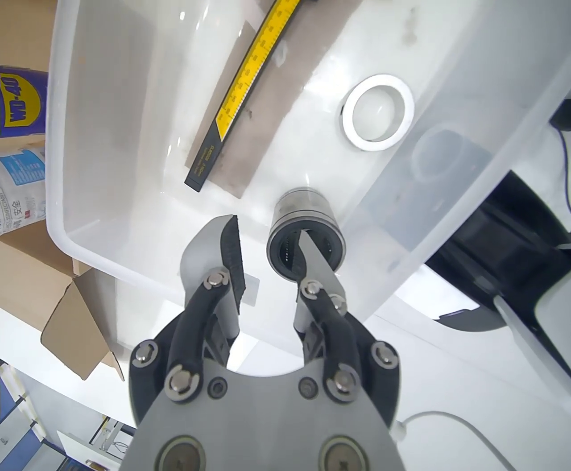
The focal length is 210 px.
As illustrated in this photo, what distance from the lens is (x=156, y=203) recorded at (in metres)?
0.215

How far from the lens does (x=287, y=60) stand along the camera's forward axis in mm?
149

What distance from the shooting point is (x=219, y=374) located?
6.2 centimetres

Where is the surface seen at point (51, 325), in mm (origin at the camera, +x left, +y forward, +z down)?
(200, 179, 80)

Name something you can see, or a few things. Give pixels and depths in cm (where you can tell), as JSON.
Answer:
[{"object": "yellow-and-black caliper", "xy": [243, 89], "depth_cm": 15.4}, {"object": "white ring", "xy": [378, 112]}, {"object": "steel cylindrical bearing", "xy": [308, 223], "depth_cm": 12.7}]

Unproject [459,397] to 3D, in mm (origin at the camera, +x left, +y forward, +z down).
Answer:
(-1326, 1365, 1115)

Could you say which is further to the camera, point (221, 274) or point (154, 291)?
point (154, 291)

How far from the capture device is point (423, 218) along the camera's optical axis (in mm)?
113

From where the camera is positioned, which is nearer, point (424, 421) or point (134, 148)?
point (134, 148)

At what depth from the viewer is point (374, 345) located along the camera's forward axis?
0.074 meters

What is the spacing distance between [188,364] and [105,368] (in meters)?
0.481

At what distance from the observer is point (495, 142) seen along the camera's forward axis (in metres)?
0.086

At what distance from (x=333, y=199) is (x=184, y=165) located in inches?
5.48

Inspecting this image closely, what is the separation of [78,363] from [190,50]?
1.164 ft

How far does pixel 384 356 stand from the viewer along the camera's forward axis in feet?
0.235

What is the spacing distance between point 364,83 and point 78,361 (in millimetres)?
406

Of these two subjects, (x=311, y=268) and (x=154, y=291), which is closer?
(x=311, y=268)

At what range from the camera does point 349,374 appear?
6.1 centimetres
